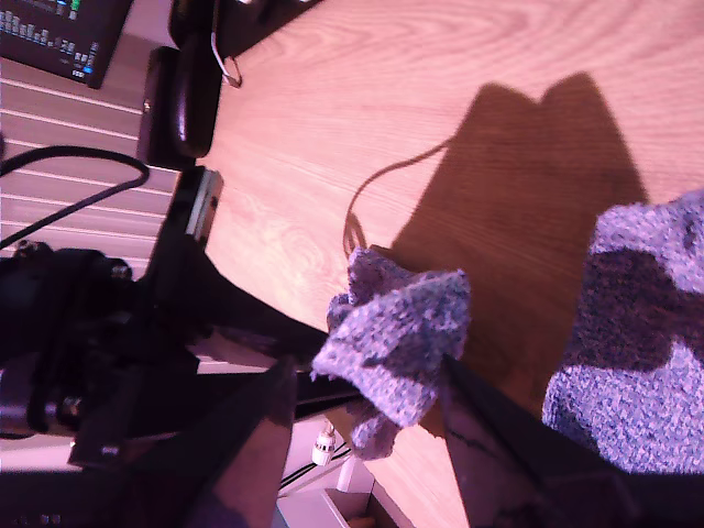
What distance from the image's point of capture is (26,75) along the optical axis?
66.2 cm

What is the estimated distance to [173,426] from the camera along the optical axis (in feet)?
0.487

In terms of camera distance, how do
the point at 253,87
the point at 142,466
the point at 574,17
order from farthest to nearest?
1. the point at 253,87
2. the point at 574,17
3. the point at 142,466

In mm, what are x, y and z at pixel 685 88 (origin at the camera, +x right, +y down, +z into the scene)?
(122, -67, 186)

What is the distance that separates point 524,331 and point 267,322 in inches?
4.99

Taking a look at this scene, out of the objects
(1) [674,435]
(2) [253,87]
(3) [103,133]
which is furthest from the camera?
(3) [103,133]

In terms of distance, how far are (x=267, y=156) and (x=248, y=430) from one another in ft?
1.469

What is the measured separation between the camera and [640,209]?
175 millimetres

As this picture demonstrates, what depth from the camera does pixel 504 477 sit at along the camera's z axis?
88mm

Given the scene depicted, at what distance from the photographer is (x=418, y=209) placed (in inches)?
12.09

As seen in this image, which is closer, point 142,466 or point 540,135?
point 142,466

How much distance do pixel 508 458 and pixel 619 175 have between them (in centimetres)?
16.0

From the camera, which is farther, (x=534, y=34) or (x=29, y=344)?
(x=534, y=34)

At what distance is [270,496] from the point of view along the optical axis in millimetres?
107

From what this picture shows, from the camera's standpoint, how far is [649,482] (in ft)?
0.184

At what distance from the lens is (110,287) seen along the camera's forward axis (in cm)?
17.7

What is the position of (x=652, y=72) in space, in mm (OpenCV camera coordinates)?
(116, -77, 197)

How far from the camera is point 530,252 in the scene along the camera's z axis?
9.33 inches

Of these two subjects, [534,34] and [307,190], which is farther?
[307,190]

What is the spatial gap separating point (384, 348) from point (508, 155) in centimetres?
15.1

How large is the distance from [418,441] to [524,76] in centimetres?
20.6

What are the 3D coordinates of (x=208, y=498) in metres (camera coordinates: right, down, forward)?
(-0.023, 0.035, 0.076)

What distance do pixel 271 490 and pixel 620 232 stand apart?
0.145m
